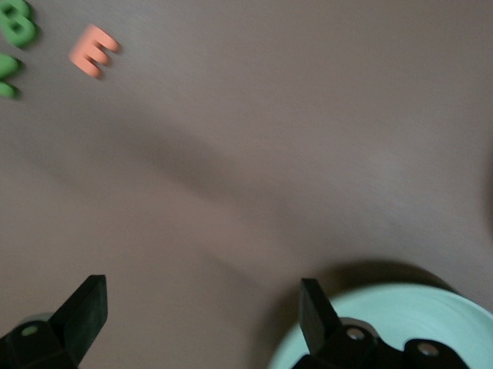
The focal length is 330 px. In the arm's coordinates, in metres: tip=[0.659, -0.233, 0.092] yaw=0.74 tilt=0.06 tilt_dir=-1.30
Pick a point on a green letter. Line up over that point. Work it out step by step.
Green letter: pixel (4, 66)
Spot straight below the gripper: (214, 231)
Error right in the image: about -0.152 m
Error up in the image: about 0.130 m
Image right, in the arm's axes = (cos(yaw), sin(yaw)) = (cos(0.74), sin(0.74)) = (0.738, 0.674)
Image up, in the arm's axes = (-sin(yaw), cos(yaw)) = (-0.674, 0.738)
Move = error right * image right + error up * image up = -0.152 * (0.738, 0.674) + 0.130 * (-0.674, 0.738) = (-0.200, -0.007) m
Goal = tip + move = (0.659, -0.233) + (-0.200, -0.007) = (0.459, -0.240) m
Length of the move = sqrt((-0.200)^2 + (-0.007)^2) = 0.200 m
Already lined up (within 0.02 m)? 0.200 >= 0.02, so no
